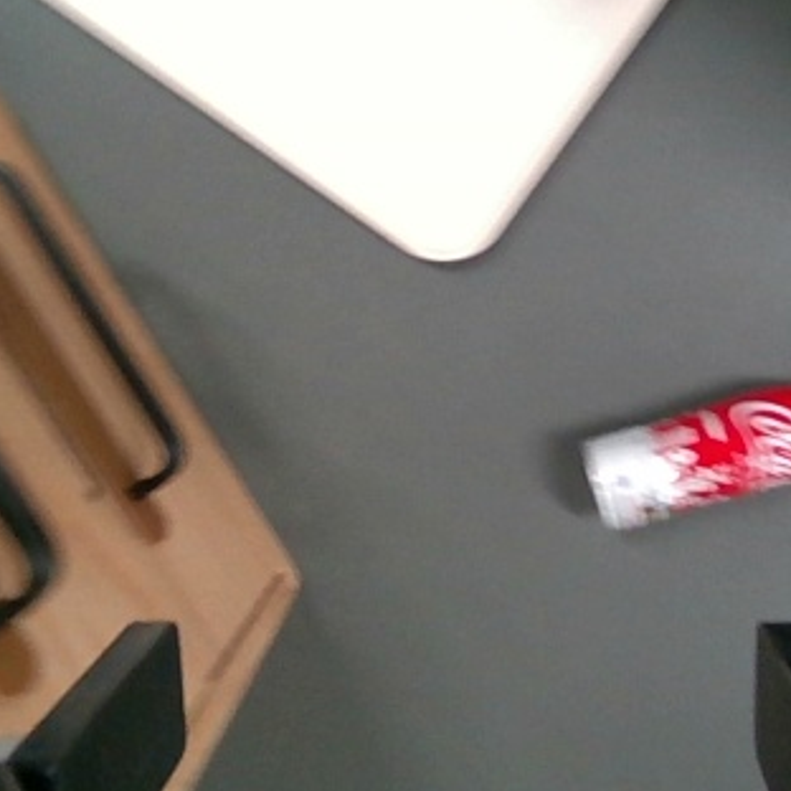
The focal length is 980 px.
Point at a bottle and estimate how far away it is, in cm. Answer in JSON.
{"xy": [749, 444], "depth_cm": 53.2}
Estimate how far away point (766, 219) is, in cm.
56.2
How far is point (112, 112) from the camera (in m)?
0.552
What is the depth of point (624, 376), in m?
0.571
